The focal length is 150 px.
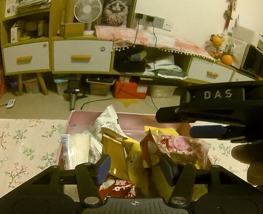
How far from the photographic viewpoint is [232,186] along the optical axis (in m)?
0.06

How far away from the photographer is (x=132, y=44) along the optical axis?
0.83 metres

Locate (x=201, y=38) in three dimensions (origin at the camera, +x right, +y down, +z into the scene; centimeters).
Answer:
(61.0, -63.2, 112.4)

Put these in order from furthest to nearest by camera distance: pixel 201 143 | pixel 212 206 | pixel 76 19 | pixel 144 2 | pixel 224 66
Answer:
pixel 224 66 > pixel 144 2 > pixel 76 19 > pixel 201 143 > pixel 212 206

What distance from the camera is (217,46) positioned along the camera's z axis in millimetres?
1094

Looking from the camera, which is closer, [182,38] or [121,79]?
[121,79]

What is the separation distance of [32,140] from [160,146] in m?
0.25

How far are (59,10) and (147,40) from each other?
0.59 metres

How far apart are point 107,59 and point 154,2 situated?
60.4 centimetres

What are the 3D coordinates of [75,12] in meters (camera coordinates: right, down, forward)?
(-0.353, -0.608, 0.760)

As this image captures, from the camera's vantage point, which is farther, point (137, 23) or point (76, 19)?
point (137, 23)

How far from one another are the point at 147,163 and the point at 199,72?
102.8 cm

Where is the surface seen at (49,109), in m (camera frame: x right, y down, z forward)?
(-0.512, 0.003, 0.825)

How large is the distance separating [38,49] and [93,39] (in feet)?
1.14

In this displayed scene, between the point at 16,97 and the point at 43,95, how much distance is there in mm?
230

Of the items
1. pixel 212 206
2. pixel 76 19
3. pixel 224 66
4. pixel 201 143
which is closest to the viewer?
pixel 212 206

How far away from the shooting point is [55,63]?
2.622ft

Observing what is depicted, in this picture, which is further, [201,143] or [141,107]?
[141,107]

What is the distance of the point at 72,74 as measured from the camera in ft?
2.92

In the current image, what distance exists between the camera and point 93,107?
910 millimetres

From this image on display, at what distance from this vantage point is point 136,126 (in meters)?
0.31

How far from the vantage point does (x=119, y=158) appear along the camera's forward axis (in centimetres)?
18.4

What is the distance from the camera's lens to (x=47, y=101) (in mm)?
885
